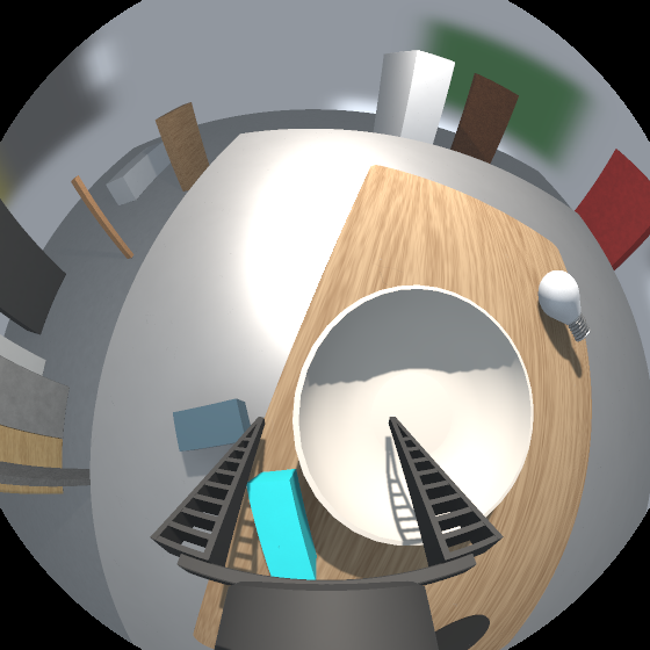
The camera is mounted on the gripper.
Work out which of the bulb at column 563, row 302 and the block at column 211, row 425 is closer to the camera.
The block

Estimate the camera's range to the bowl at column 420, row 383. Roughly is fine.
15 cm

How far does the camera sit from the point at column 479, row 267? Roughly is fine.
21 cm

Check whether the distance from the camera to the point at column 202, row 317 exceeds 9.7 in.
No

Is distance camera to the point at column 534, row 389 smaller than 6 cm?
No

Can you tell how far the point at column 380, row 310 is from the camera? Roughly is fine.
15 cm

